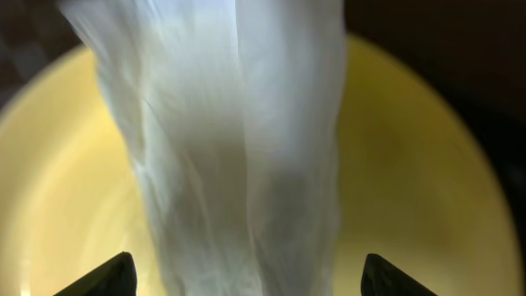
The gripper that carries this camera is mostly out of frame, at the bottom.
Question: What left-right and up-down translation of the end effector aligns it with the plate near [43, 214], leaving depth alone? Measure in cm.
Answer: left by 7.3 centimetres and up by 0.6 centimetres

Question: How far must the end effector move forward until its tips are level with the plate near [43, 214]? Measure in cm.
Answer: 2.5 centimetres

